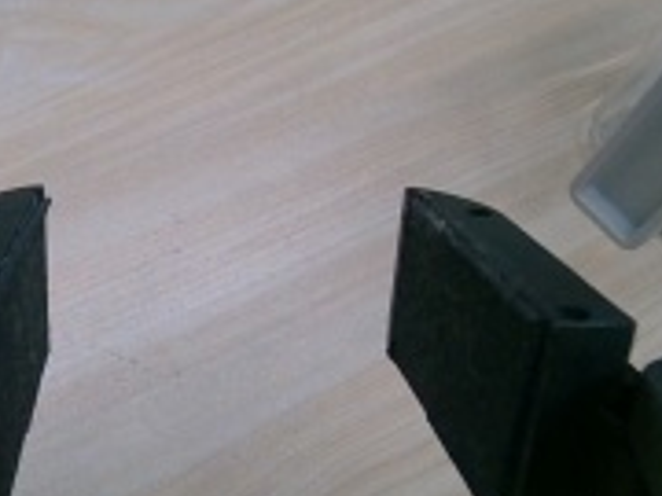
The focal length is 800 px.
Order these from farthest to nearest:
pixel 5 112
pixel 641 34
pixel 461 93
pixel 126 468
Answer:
pixel 641 34, pixel 461 93, pixel 5 112, pixel 126 468

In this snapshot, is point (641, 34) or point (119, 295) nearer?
point (119, 295)

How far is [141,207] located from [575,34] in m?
0.167

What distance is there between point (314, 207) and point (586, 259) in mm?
75

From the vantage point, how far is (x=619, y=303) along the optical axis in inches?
8.96

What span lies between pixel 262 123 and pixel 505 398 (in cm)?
15.9

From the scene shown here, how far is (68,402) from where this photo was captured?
0.172m

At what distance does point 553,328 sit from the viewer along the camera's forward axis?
0.084 metres

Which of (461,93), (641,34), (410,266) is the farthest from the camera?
(641,34)

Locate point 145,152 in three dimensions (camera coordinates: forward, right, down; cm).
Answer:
(21.8, -5.2, -2.7)

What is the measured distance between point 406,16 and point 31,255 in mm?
208

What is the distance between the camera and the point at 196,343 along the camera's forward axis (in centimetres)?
18.9

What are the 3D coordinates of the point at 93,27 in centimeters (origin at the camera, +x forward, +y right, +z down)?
(24.1, -7.4, -6.9)

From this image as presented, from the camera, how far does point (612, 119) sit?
25.3cm

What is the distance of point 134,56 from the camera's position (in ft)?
0.779

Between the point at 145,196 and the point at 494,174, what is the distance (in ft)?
0.334

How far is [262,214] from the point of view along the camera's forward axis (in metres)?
0.216

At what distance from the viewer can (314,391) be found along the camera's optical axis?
190mm

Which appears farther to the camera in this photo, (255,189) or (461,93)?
(461,93)

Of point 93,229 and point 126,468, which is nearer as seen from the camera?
point 126,468

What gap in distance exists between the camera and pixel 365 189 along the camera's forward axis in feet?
0.753

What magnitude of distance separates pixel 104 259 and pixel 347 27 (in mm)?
121

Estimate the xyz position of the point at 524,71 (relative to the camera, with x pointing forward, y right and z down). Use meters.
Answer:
(0.274, 0.060, -0.057)
